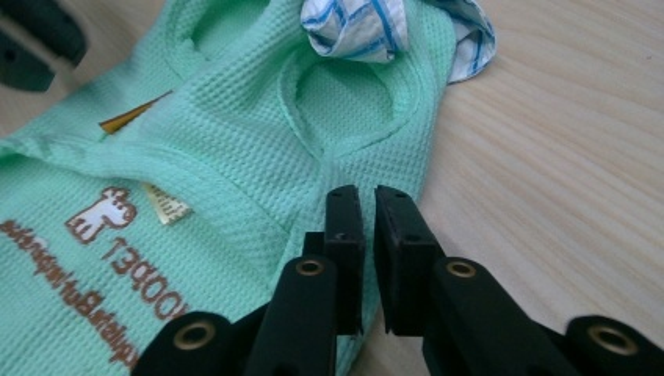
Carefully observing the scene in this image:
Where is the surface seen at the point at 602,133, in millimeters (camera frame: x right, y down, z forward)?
(111, -22, 139)

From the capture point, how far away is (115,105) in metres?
0.154

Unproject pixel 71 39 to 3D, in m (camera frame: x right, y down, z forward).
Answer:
(-0.103, -0.058, 0.133)

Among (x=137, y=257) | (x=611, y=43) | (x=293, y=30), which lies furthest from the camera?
(x=611, y=43)

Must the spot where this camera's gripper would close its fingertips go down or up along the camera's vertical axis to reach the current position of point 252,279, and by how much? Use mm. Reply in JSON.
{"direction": "down", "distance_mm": 20}

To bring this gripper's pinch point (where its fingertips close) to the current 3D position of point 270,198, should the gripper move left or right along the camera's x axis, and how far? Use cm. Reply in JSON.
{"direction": "left", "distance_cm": 2.7}

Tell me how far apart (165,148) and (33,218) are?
5.4 centimetres

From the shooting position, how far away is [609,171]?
0.429ft

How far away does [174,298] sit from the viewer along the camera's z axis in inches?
3.81

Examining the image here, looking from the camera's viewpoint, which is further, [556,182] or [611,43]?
[611,43]

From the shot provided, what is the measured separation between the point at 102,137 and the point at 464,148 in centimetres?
14.7

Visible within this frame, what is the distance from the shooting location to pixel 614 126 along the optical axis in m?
0.140

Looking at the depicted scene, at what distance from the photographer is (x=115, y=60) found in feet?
0.568

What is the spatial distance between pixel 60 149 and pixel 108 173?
29 mm

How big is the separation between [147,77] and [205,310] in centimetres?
12.0

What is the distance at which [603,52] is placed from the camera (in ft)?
0.520

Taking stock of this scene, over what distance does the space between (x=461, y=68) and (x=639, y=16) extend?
98 millimetres

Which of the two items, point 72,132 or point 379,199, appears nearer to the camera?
point 379,199

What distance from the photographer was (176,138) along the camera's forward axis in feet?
0.371

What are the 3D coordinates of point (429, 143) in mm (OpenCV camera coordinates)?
(37, -17, 128)

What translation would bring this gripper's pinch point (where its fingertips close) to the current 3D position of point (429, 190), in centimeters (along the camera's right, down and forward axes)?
(2.7, -0.6, 1.3)

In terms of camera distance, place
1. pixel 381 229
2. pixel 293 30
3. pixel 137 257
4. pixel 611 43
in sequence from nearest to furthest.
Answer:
pixel 381 229 → pixel 137 257 → pixel 293 30 → pixel 611 43

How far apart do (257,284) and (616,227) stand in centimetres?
12.6

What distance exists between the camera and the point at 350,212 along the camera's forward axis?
84 millimetres

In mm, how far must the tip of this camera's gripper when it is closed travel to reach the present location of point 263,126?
43

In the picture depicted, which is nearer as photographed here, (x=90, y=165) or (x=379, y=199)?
(x=379, y=199)

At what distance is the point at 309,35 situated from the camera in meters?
0.126
